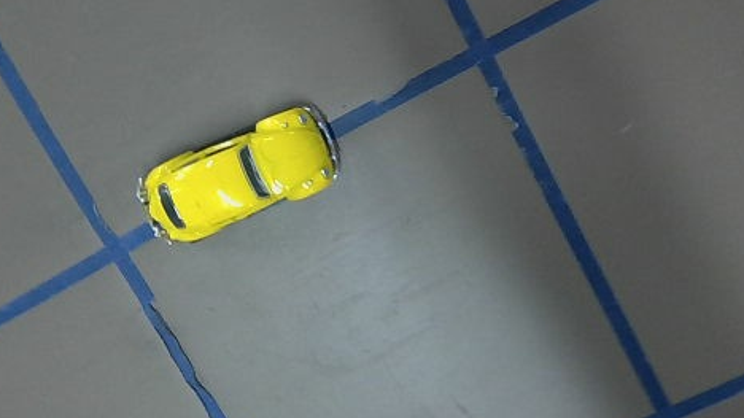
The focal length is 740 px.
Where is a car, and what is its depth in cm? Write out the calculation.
Pixel: (285, 159)
Edges: (148, 217), (335, 137)
Apparent size = sqrt((335 - 148)^2 + (217 - 137)^2) = 203 px
True size ≈ 11.4 cm
Distance from the camera = focal length * true size / apparent size = 740 * 11.4 / 203 = 41.6 cm
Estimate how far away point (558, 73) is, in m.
0.404
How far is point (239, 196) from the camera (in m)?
0.391
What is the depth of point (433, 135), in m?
0.415
